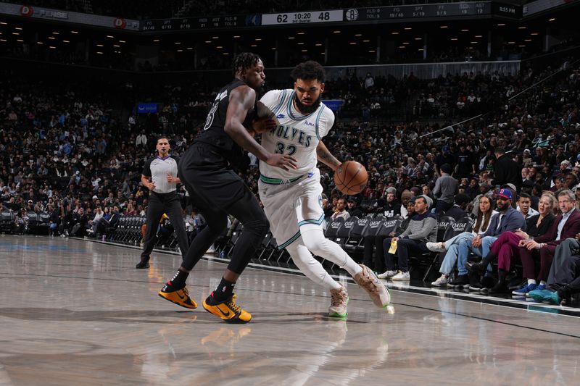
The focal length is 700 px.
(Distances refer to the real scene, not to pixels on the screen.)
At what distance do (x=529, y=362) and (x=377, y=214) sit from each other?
36.2 feet

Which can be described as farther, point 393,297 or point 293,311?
point 393,297

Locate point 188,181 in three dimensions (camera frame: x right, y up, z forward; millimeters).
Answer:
(-734, 84, 5047)

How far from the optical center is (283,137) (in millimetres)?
5289

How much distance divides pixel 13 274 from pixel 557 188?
25.3 feet

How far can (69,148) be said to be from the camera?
112 ft

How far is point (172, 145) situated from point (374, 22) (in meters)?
11.7

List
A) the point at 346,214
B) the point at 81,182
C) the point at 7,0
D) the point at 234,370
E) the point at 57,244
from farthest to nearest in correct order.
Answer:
the point at 7,0 > the point at 81,182 > the point at 57,244 > the point at 346,214 > the point at 234,370

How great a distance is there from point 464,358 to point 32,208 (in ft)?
84.0

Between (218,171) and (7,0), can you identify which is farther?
(7,0)

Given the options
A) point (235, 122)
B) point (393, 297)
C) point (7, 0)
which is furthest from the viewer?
point (7, 0)

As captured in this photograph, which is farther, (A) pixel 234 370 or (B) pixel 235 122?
(B) pixel 235 122

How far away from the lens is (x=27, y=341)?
12.3ft

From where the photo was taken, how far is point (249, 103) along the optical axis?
15.9ft

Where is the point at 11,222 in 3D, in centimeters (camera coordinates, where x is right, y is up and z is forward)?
(-1003, -107, 2503)

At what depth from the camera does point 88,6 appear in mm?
40656

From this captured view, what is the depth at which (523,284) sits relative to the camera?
8352mm

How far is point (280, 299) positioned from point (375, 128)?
77.4 feet

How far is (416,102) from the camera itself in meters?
31.0

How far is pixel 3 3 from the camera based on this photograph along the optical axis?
122 feet

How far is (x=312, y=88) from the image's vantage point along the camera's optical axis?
17.2 feet

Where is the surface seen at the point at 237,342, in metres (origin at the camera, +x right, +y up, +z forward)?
(-0.30, -0.85, 3.97)

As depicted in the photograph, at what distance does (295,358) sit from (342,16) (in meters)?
33.4
